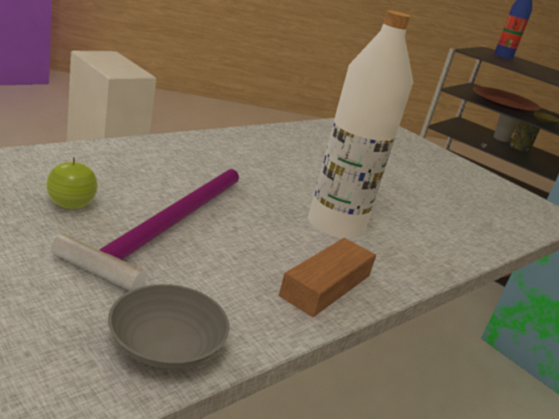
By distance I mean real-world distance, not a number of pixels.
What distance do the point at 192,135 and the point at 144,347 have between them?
575 millimetres

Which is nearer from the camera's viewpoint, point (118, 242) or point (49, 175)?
point (118, 242)

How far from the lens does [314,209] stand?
0.862 meters

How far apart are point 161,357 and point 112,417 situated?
0.081m

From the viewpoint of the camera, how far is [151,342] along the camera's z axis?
0.574 m

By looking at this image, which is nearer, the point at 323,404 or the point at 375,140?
the point at 375,140

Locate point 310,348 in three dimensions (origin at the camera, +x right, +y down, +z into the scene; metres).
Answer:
(0.033, 0.147, 0.624)

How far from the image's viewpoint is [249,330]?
0.629 metres

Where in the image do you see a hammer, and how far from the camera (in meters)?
(136, 238), 0.697 meters

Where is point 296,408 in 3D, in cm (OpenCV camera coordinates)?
(4.4, 51.2, 151.6)

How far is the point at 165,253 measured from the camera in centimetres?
72.3

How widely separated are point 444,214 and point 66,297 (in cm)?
64.5

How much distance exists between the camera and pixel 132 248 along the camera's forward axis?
689mm

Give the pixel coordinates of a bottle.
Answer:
(363,132)

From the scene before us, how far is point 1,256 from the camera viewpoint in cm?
64.8

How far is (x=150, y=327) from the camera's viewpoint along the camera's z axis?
0.593 meters

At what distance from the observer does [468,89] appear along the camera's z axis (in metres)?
2.383

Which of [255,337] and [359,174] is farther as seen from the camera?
[359,174]

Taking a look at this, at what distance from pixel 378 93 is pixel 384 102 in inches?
0.60

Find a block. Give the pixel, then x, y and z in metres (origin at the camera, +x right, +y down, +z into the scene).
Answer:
(326,276), at (0.055, 0.078, 0.688)

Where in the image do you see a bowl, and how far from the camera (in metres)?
(168, 325), 0.602 metres
